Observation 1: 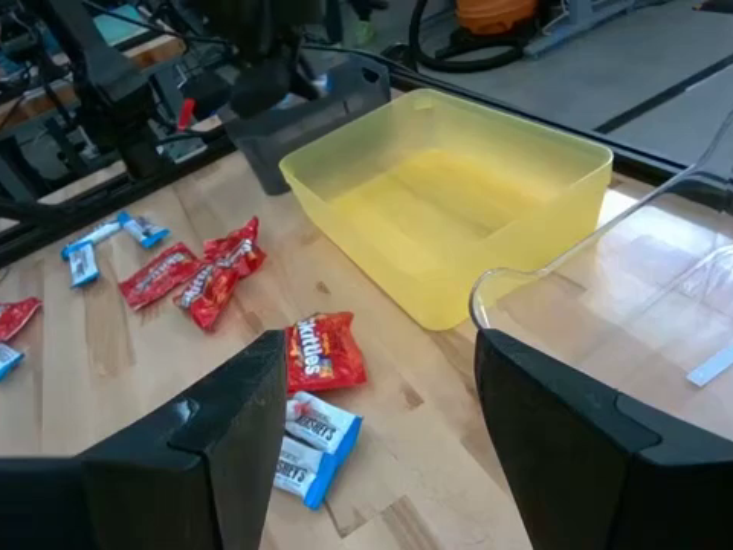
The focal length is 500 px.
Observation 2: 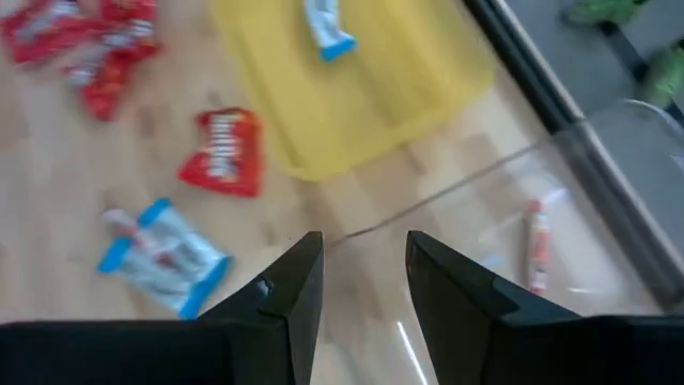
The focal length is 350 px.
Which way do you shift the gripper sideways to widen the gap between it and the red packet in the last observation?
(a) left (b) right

(b) right

